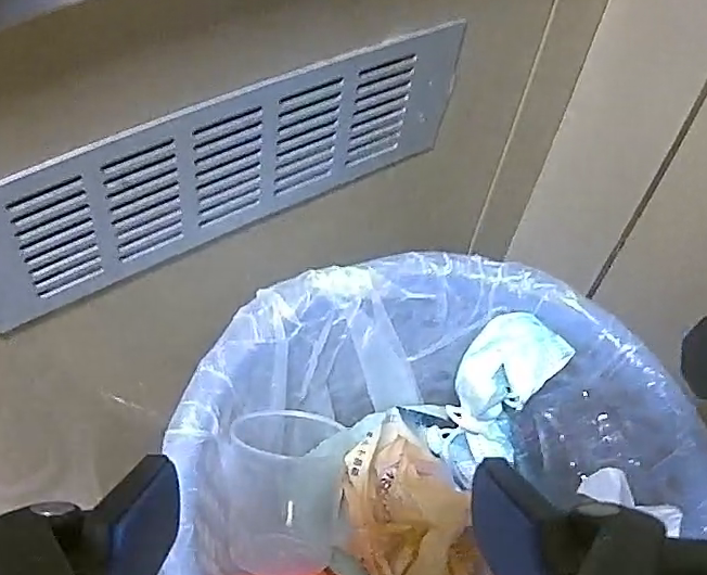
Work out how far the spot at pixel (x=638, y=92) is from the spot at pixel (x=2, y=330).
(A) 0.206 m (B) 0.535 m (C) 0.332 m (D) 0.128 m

C

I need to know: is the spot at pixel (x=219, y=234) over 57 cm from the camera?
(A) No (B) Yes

A

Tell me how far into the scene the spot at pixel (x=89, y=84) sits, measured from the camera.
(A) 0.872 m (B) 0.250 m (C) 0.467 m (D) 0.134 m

B

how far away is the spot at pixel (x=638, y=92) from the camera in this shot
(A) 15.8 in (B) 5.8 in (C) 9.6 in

A

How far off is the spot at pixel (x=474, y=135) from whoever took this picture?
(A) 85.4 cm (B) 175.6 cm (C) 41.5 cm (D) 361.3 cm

C

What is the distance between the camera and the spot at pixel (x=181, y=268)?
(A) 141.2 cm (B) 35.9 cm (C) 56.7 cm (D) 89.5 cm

B

